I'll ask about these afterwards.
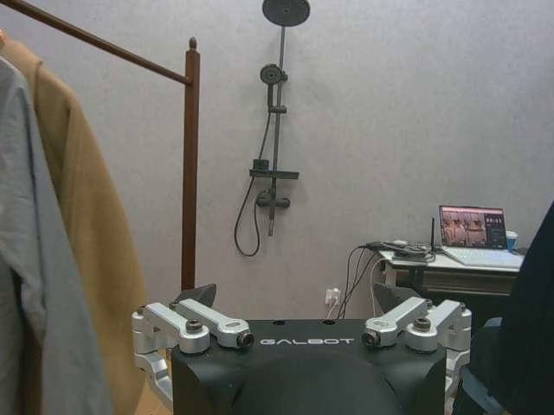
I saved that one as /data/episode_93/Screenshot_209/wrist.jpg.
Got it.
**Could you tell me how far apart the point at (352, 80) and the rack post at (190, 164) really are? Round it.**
~118 centimetres

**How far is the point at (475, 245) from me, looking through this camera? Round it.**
I'd say 175 centimetres.

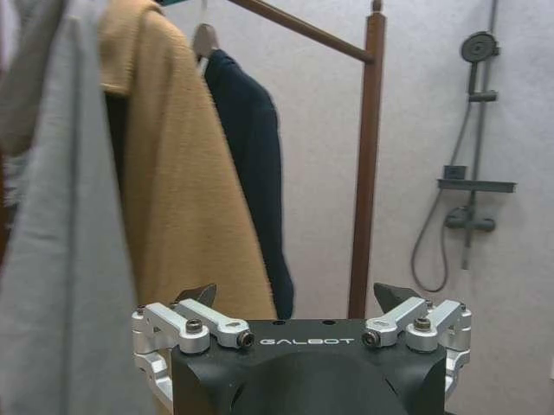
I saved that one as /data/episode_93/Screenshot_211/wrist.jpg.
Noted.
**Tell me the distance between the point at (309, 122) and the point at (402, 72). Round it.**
About 50 centimetres.

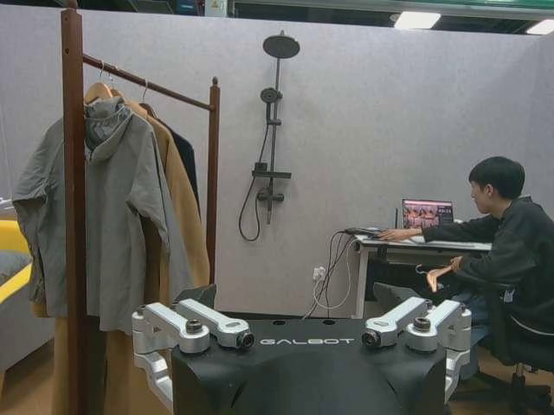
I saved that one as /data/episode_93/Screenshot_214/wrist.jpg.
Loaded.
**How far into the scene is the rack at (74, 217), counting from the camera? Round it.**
The camera is 96 centimetres from the rack at (74, 217).

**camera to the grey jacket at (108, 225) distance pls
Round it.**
97 centimetres from the camera.

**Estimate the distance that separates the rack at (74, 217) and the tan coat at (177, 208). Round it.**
roughly 29 centimetres

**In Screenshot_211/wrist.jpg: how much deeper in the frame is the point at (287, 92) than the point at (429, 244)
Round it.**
Looks like 30 centimetres.

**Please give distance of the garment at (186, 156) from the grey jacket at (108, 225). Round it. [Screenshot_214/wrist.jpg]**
32 centimetres

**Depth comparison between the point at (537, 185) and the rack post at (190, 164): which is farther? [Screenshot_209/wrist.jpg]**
Farther: the point at (537, 185)

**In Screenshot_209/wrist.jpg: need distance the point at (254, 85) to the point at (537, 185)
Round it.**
Roughly 172 centimetres.

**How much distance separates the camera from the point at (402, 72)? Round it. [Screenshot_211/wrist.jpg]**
It's 156 centimetres away.

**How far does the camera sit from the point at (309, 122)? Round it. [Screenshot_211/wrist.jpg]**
Approximately 178 centimetres.

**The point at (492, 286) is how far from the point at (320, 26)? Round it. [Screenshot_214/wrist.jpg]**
That's roughly 190 centimetres.

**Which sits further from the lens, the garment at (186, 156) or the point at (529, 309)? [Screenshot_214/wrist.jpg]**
The point at (529, 309) is the farther one.

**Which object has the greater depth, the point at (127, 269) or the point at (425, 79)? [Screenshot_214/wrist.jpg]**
My answer is the point at (425, 79).

